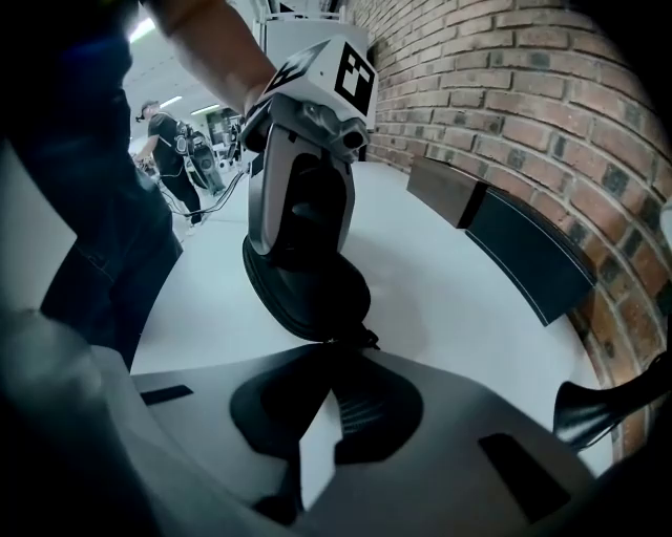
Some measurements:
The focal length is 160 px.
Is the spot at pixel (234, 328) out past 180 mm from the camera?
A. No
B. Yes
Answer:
A.
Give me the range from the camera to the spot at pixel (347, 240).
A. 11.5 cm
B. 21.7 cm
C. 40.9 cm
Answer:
B.
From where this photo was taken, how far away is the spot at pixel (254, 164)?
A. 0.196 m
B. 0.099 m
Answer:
B.
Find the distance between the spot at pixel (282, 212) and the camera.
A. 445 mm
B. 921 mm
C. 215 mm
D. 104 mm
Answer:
D.
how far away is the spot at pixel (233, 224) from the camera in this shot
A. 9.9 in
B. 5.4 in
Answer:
A.
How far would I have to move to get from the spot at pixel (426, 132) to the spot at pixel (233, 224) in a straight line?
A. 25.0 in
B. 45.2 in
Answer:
A.
